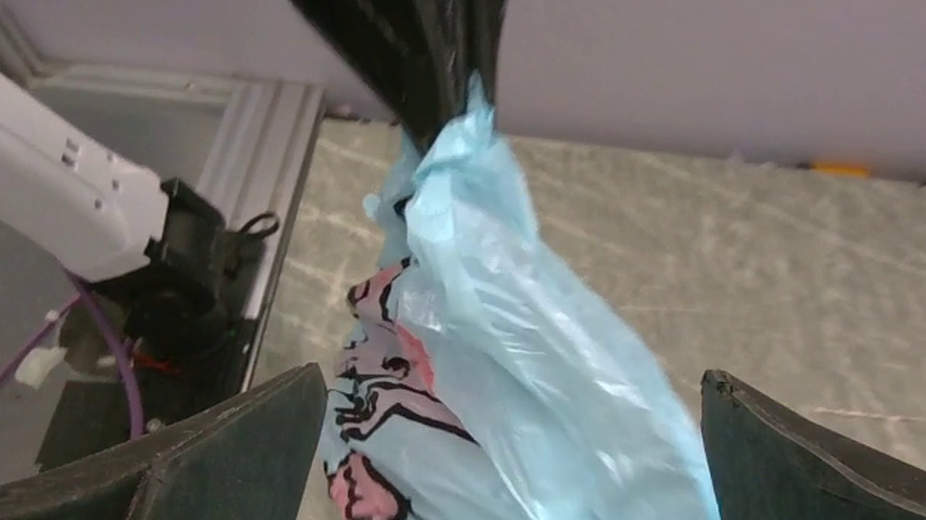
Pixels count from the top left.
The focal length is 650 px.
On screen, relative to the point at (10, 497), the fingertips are higher.
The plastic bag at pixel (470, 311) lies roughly 2 cm from the fingertips.
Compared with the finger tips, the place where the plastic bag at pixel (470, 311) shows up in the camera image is higher.
